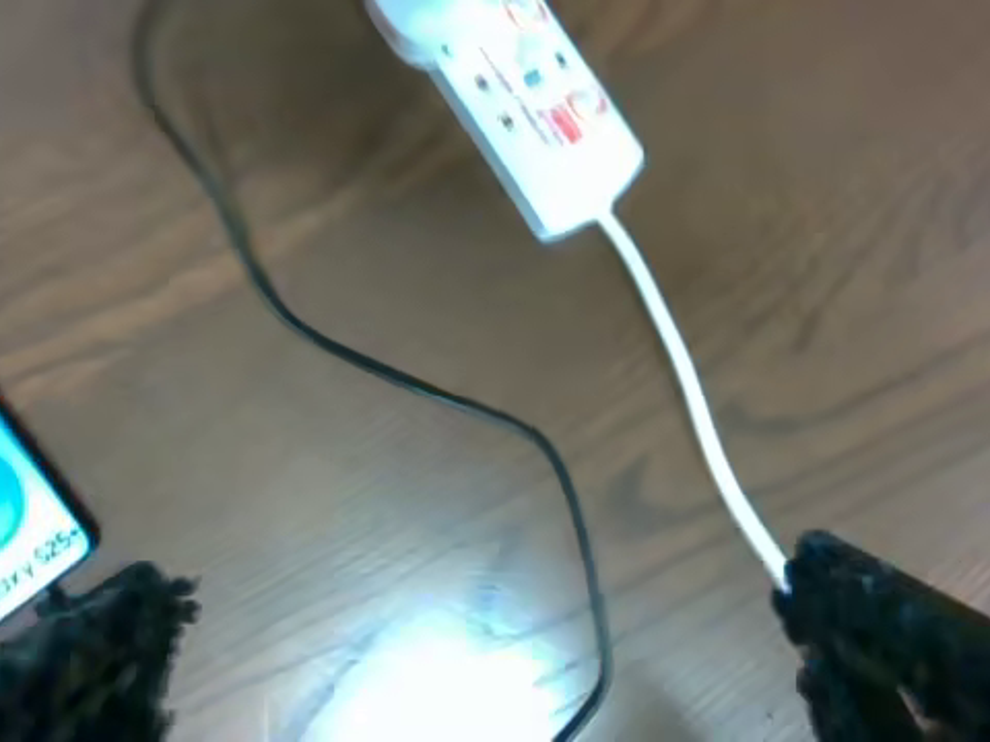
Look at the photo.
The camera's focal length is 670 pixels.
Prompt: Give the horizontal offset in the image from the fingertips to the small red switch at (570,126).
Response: 5.1 cm to the right.

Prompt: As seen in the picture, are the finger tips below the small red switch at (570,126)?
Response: Yes.

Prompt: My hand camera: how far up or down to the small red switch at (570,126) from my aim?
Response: I'd say 4.3 cm up.

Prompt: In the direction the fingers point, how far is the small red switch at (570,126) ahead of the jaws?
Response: Approx. 27.1 cm.

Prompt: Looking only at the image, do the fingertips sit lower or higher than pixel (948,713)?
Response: The fingertips are higher in the image.

